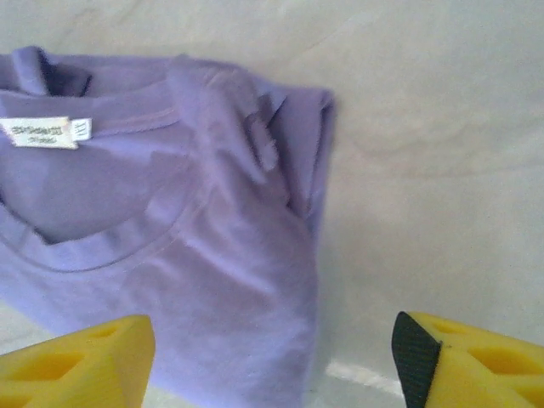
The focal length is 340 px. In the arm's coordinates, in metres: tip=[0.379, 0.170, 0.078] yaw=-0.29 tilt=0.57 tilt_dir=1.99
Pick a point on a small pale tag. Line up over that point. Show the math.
Small pale tag: pixel (27, 132)
Going straight down, the gripper lands at: (328, 276)
Gap right in the picture ~ -0.145 m
Gap up in the picture ~ 0.072 m
Picture right, in the arm's axes = (cos(yaw), sin(yaw)) = (cos(-0.29), sin(-0.29)) = (0.958, -0.286)
Picture up, in the arm's axes = (-sin(yaw), cos(yaw)) = (0.286, 0.958)
Move = gap right * picture right + gap up * picture up = -0.145 * (0.958, -0.286) + 0.072 * (0.286, 0.958) = (-0.118, 0.110) m
Target = tip + move = (0.379, 0.170) + (-0.118, 0.110) = (0.261, 0.280) m
Length of the move = sqrt((-0.118)**2 + 0.110**2) = 0.161 m
Lined up before the move (within 0.02 m)? 0.161 >= 0.02, so no
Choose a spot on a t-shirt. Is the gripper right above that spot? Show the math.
T-shirt: pixel (178, 217)
Going straight down, the gripper lands at: (328, 276)
Gap right in the picture ~ -0.067 m
Gap up in the picture ~ 0.027 m
Picture right, in the arm's axes = (cos(yaw), sin(yaw)) = (cos(-0.29), sin(-0.29)) = (0.958, -0.286)
Picture up, in the arm's axes = (-sin(yaw), cos(yaw)) = (0.286, 0.958)
Move = gap right * picture right + gap up * picture up = -0.067 * (0.958, -0.286) + 0.027 * (0.286, 0.958) = (-0.056, 0.045) m
Target = tip + move = (0.379, 0.170) + (-0.056, 0.045) = (0.323, 0.215) m
Length of the move = sqrt((-0.056)**2 + 0.045**2) = 0.072 m
Lined up (within 0.02 m)? 0.072 >= 0.02, so no
